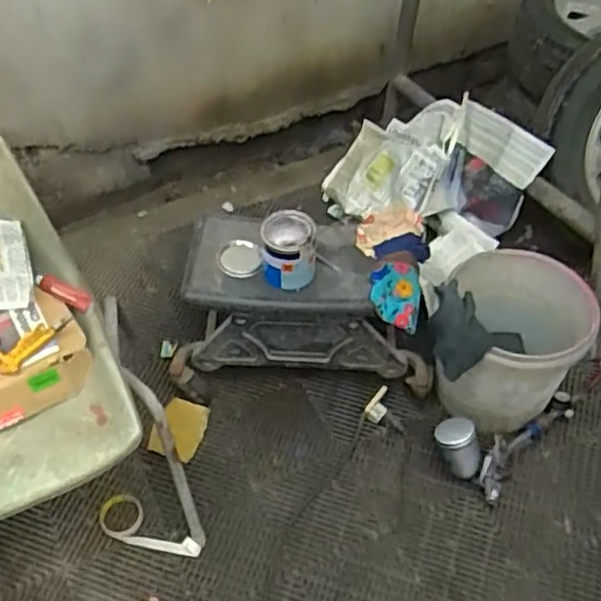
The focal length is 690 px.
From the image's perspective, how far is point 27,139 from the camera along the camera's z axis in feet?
6.206

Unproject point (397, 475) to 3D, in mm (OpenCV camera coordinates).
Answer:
(203, 368, 1425)

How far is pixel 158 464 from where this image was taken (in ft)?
4.689

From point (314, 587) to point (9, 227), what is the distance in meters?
0.844

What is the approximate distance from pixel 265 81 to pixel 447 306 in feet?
3.416

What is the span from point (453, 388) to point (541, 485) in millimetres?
274

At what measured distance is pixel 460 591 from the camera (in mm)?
1265

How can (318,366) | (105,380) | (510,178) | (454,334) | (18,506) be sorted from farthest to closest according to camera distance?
1. (510,178)
2. (318,366)
3. (454,334)
4. (105,380)
5. (18,506)

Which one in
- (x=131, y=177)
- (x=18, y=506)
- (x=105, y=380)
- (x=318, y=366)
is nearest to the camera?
(x=18, y=506)

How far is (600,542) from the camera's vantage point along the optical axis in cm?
132.8

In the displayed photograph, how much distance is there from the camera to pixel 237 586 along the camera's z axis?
1.282 metres

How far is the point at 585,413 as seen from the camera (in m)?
1.470

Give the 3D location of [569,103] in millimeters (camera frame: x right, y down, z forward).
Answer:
(571, -416, 1498)

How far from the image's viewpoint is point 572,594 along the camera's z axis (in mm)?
1266

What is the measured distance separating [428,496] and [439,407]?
0.201m

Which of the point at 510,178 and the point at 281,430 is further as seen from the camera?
the point at 510,178

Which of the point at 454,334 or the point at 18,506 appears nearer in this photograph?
the point at 18,506

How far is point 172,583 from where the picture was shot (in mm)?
1290

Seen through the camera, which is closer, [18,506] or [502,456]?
[18,506]

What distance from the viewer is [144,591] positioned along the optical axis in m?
1.278

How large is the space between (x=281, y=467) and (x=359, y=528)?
211 mm

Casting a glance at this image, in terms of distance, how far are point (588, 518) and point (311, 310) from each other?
2.271 ft

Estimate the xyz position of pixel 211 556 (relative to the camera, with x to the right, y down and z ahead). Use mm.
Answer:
(-173, 500, 1317)
